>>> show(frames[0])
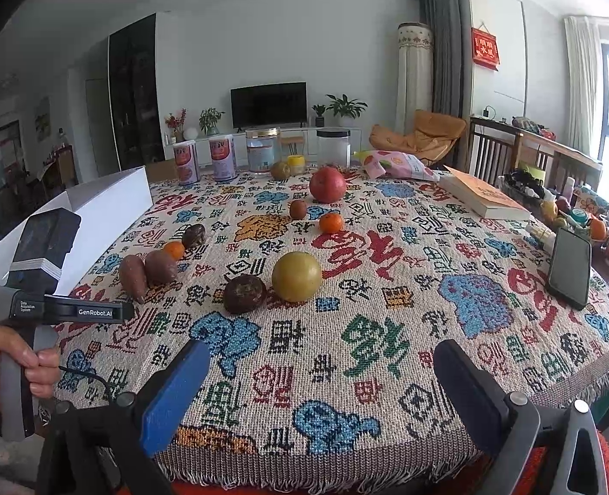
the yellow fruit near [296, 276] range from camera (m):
0.249
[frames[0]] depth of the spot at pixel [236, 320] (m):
0.249
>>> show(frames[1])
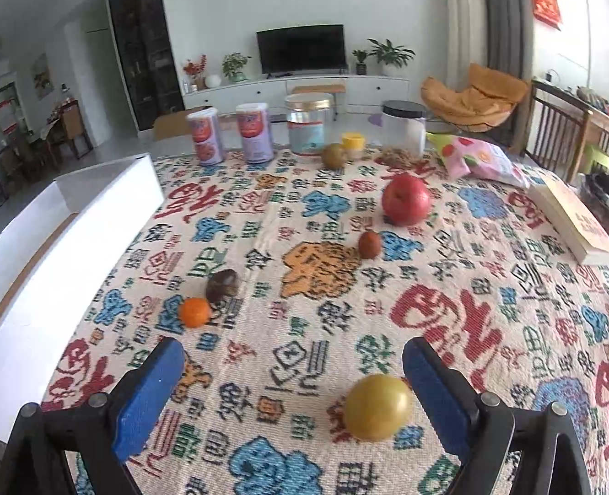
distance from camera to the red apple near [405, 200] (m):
0.333
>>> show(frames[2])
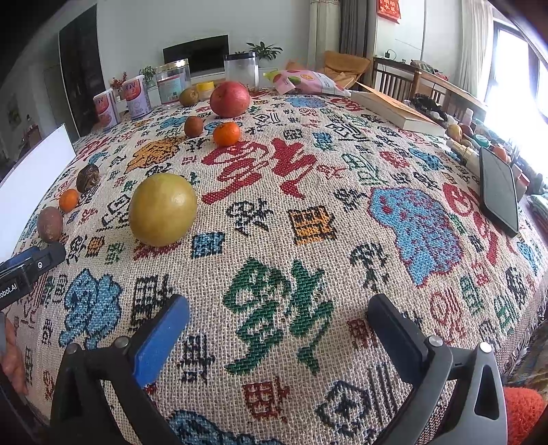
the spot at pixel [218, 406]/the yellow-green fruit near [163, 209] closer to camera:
spot at pixel [218, 406]
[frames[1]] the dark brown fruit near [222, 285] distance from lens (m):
0.277
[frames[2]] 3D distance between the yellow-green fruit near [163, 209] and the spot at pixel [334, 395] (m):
0.140
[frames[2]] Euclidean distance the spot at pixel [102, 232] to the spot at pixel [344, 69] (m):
2.455
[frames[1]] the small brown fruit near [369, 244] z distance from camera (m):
0.312
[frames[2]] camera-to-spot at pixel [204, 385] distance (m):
0.081
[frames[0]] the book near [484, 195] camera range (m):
0.447
